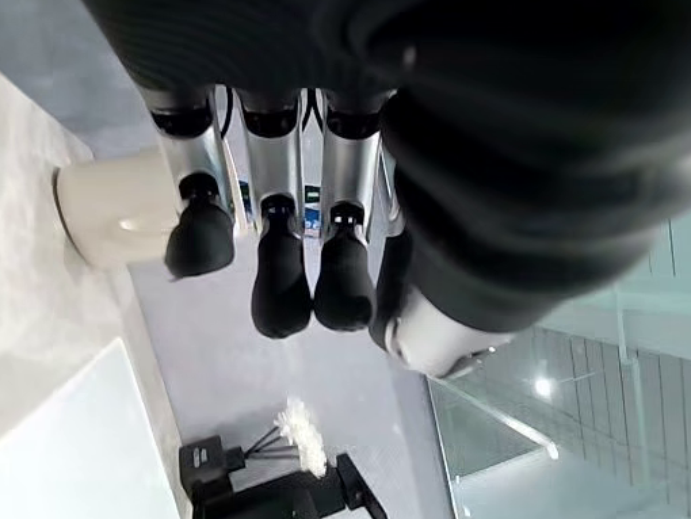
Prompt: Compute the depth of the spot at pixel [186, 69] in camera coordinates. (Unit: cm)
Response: ~8 centimetres.

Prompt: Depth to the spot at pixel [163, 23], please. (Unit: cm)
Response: ~7 centimetres.

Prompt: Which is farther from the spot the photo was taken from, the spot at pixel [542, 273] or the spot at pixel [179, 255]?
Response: The spot at pixel [179, 255].

